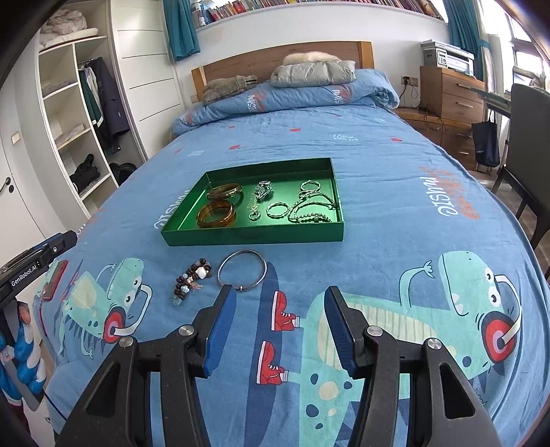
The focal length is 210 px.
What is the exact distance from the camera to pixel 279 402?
15.9cm

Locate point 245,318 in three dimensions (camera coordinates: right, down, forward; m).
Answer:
(-0.039, 0.097, 0.232)

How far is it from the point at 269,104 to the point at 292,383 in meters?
1.375

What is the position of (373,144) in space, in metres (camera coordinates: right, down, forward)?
(0.289, -0.278, 0.564)

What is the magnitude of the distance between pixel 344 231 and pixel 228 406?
273mm

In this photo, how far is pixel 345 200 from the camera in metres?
0.358

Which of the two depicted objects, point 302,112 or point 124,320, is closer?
point 124,320

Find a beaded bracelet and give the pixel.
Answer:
[192, 278]

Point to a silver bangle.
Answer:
[242,269]

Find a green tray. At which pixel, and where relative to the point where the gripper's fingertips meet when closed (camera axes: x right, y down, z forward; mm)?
(255, 237), offset (-36, -33, 175)

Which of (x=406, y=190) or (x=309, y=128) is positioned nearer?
(x=406, y=190)

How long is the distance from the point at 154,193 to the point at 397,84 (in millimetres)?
1946

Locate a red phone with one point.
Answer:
(54, 279)

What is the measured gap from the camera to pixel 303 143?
620 millimetres

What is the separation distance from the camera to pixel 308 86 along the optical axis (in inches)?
42.34

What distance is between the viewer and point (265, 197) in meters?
0.403

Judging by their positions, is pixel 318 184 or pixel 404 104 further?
pixel 404 104

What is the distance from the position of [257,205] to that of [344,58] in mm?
1647

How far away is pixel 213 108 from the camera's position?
1.210 m

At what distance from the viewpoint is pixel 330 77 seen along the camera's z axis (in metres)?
1.004

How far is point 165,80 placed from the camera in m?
1.349
